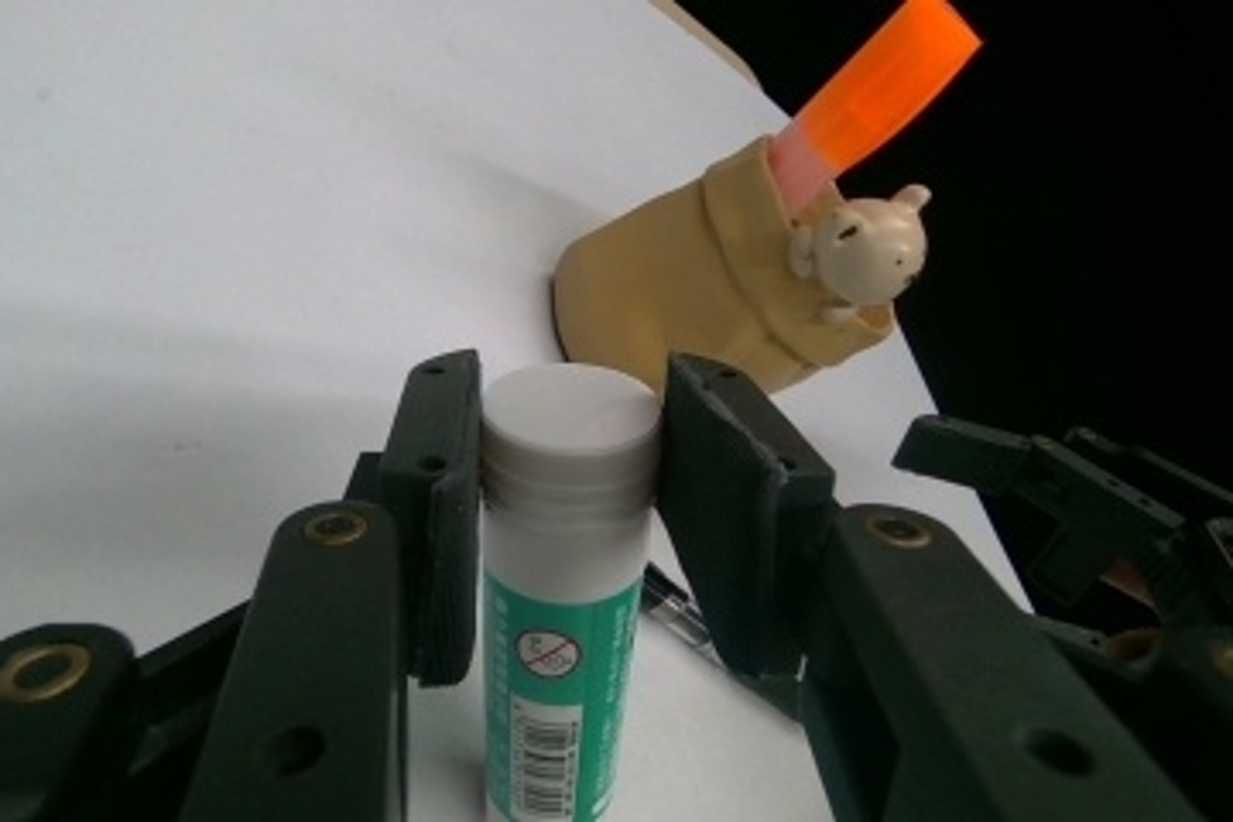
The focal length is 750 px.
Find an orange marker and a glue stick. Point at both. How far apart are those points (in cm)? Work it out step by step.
Orange marker: pixel (871, 90), depth: about 17.9 cm
Glue stick: pixel (566, 566), depth: about 9.2 cm
Difference across the image: about 12.5 cm
Depth difference = 17.9 - 9.2 = 8.7 cm
Distance = sqrt(difference across the image^2 + depth difference^2) = sqrt(12.5^2 + 8.7^2) = 15.2 cm
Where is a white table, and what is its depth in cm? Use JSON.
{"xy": [142, 207], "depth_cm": 15.6}
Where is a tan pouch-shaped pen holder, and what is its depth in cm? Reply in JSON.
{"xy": [703, 282], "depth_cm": 20.5}
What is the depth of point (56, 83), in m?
0.155
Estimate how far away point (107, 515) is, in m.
0.127
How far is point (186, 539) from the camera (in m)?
0.134
